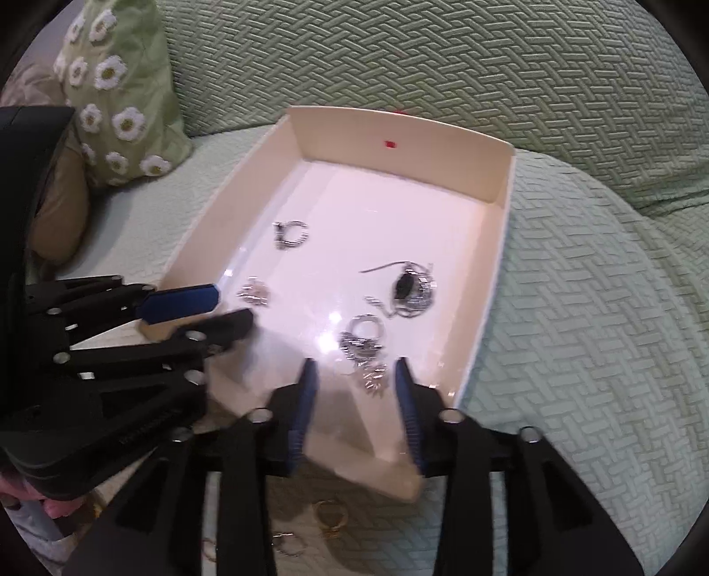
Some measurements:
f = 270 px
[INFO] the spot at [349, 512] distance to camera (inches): 4.6
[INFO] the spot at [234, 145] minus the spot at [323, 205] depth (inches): 2.5
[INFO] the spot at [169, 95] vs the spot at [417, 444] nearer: spot at [417, 444]
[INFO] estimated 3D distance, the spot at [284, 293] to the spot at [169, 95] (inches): 12.5
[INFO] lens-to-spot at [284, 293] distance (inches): 6.9
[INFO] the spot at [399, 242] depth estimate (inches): 6.9
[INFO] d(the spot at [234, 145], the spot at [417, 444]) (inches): 12.9
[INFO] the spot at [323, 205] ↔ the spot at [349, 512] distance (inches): 8.2
